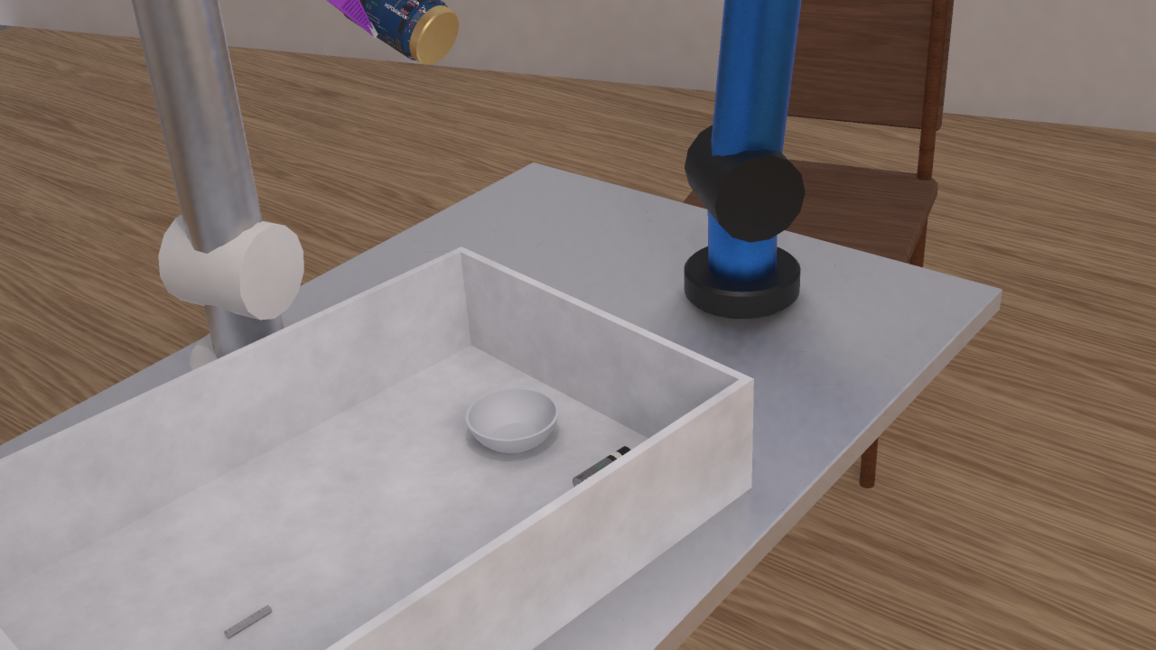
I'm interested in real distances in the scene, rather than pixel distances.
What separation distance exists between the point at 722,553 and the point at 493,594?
237mm

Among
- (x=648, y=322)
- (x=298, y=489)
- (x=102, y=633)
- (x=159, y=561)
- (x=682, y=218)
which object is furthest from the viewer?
(x=682, y=218)

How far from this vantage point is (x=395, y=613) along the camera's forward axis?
34.14 inches

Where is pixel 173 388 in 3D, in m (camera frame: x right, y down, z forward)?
(-0.369, 0.058, 1.141)

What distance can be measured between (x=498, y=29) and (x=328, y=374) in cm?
329.6

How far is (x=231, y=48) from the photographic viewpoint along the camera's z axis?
4.866 m

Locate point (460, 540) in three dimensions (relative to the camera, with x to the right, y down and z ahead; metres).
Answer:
(-0.105, 0.191, 1.110)

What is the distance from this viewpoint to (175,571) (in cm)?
109.5

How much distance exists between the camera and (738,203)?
1352 mm

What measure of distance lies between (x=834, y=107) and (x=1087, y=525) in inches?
35.15

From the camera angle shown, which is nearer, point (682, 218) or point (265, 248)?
point (265, 248)

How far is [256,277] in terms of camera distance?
49.77 inches

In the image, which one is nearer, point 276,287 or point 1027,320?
point 276,287

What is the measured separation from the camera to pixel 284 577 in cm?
108.1

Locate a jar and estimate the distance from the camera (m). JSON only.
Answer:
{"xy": [414, 27], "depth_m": 1.437}

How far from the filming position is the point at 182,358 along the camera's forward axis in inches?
55.60

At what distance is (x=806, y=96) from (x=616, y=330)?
135.6 centimetres

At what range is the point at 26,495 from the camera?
42.20 inches
